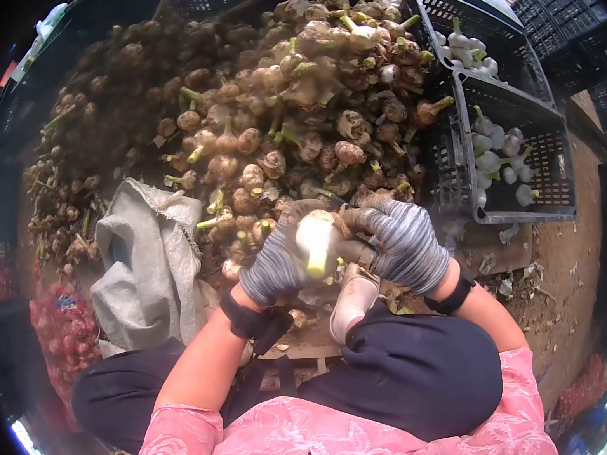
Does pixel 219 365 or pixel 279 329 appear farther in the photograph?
pixel 279 329

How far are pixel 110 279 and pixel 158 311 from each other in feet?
0.50

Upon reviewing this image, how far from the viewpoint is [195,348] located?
0.24 meters

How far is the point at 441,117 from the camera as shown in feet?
1.30

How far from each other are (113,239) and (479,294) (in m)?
0.73

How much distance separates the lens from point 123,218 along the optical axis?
1.319ft

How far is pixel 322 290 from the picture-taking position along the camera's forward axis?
54.0cm

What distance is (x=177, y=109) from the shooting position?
0.47 m

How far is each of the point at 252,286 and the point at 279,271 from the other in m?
0.04

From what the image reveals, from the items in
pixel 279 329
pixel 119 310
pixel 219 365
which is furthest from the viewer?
pixel 119 310

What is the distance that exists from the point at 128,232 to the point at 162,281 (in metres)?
0.13

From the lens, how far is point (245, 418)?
0.765 ft

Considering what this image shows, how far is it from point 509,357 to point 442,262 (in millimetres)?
168

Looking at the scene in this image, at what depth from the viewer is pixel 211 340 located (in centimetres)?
24.1

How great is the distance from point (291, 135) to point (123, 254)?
0.49 meters

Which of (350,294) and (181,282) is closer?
(181,282)

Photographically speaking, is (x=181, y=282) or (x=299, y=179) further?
(x=299, y=179)

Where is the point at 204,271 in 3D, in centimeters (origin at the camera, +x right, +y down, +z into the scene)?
(-23.6, 10.3, 53.1)

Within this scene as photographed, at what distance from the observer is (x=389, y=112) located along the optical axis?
42.2 cm

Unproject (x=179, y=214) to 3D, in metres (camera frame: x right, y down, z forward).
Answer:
(-0.262, -0.030, 0.455)

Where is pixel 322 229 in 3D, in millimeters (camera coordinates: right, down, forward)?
(20, 2, 261)

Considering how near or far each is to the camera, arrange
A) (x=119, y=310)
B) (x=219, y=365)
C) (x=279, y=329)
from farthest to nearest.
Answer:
(x=119, y=310), (x=279, y=329), (x=219, y=365)

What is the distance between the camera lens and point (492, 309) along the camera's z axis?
20.3 centimetres
